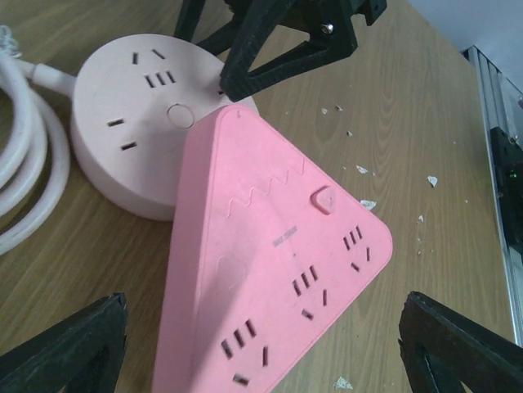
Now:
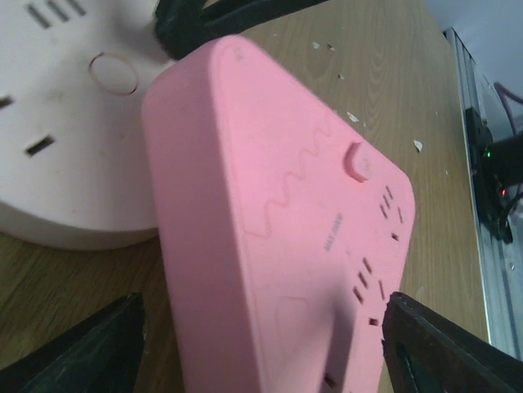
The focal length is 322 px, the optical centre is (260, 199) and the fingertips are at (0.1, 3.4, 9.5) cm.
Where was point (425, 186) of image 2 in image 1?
[440, 219]
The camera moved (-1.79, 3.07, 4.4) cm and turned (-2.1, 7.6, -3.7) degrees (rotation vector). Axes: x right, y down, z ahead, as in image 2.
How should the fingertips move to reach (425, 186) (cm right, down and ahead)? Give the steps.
In image 1: (440, 219)
Lens distortion: small
Corrected for the turn = (440, 219) rotated by (2.1, -7.6, 3.7) degrees = (386, 216)
Shift in x = 386 − 425 = -39 px
Pixels from centre = 386 − 260 = 126 px
Depth = (focal length × move right − pixels from centre × move ahead) / shift = (322 × (-1.79) − 126 × 4.4) / (-39) = (-576.38 − 554.4) / (-39) = -1130.78 / (-39) = 29.0 cm
Right of the camera = (x − centre x) × depth / focal length = (425 − 260) × 29.0 / 322 = 14.9 cm
Down from the camera = (y − centre y) × depth / focal length = (186 − 199) × 29.0 / 322 = -1.2 cm
Offset = (right, down, depth) − fingertips = (14.9, -1.2, 29.0) − (0.1, 3.4, 9.5) = (14.8, -4.6, 19.5) cm
Between the fingers? no
